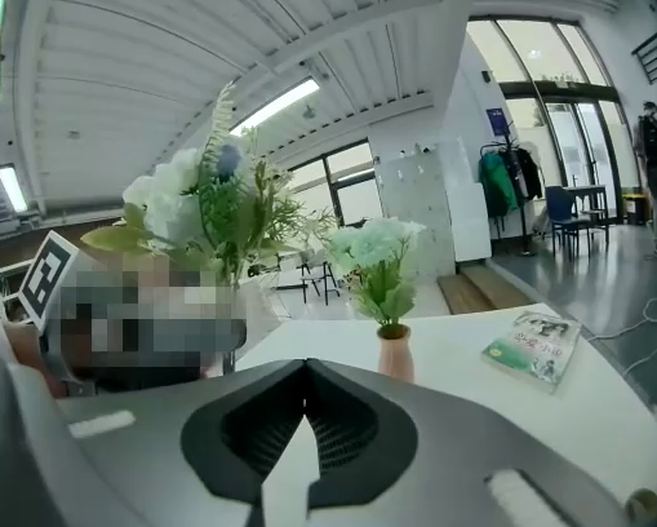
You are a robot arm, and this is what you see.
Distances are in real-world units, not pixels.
- What distance separates point (x=307, y=336) from point (x=385, y=185)?
- approx. 2.80 m
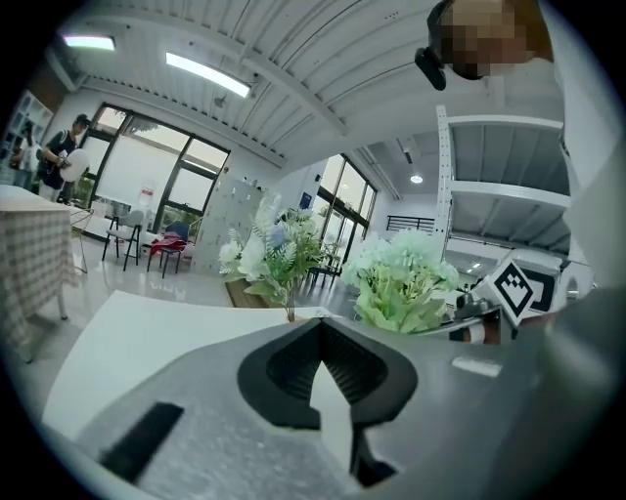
- What distance separates point (x=323, y=372) from point (x=208, y=205)?
- approx. 2.94 m
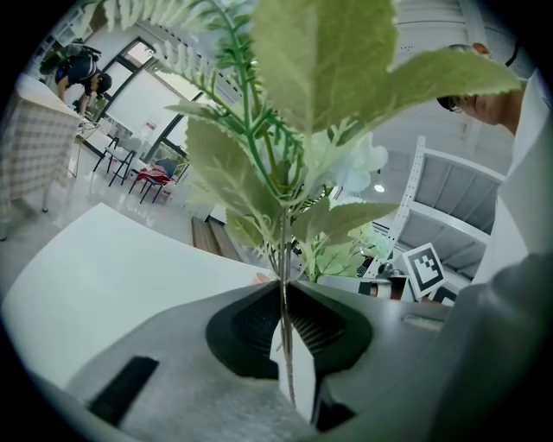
- What distance separates point (x=205, y=262) from point (x=182, y=130)?
- approx. 3.59 m
